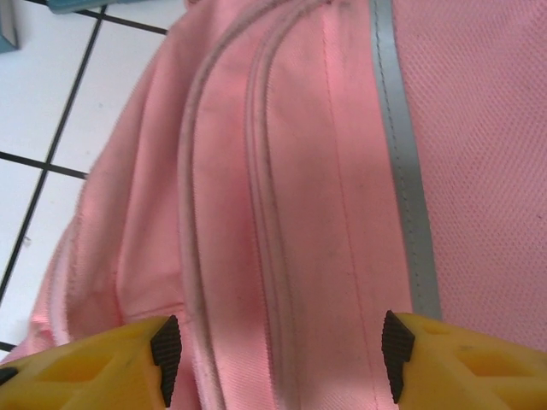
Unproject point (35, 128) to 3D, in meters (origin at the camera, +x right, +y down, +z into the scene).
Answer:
(-0.141, -0.048, 0.198)

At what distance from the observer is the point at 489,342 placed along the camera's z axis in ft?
0.233

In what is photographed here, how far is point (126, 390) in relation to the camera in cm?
6.4

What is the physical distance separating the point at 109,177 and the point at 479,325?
0.489 feet

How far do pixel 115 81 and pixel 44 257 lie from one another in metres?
0.111

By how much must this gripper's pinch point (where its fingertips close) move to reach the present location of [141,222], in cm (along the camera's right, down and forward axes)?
(-5.2, -2.9, 3.6)

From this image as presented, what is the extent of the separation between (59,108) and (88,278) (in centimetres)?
13.8

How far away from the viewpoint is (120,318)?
4.88 inches

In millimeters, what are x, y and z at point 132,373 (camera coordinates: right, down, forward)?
(-28, 33, 66)

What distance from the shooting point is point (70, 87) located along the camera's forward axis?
0.203 metres

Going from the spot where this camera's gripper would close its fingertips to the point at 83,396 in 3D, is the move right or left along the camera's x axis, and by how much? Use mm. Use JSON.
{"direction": "left", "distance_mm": 33}

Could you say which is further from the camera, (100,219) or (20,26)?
(20,26)

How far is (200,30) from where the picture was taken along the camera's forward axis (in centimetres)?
14.3

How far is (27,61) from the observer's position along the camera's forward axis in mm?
204

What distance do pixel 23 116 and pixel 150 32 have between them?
91mm

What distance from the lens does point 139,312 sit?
128 millimetres

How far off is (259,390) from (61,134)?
18.0 centimetres

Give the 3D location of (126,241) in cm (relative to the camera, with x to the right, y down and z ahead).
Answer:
(-5.5, 1.2, 12.6)

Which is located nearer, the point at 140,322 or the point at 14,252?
the point at 140,322

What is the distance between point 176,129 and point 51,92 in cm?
12.2

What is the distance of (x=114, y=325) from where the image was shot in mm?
121

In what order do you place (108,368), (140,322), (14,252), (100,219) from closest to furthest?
(108,368)
(140,322)
(100,219)
(14,252)

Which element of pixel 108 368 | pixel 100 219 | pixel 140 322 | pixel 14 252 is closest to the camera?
pixel 108 368

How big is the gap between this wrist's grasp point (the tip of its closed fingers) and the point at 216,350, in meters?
0.045

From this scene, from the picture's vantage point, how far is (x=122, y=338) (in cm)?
7.6

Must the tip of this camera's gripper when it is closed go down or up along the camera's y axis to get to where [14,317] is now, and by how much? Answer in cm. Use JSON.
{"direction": "down", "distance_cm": 2.5}

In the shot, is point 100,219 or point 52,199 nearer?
point 100,219
